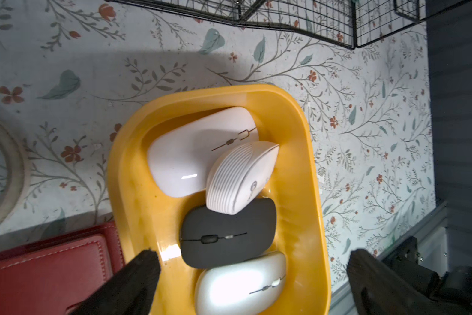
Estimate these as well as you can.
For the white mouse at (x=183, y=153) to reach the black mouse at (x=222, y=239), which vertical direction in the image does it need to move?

Down

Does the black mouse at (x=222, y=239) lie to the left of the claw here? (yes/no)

Yes

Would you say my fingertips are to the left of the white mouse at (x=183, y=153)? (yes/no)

No

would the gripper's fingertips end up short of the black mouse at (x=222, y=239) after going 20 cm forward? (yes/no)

No

